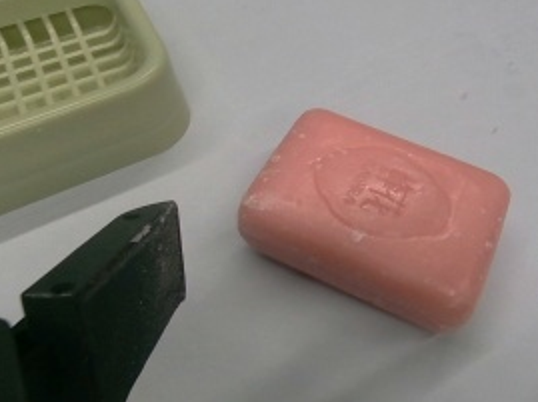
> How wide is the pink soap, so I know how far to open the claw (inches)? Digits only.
2.9
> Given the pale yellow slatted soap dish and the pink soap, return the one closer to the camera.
pink soap
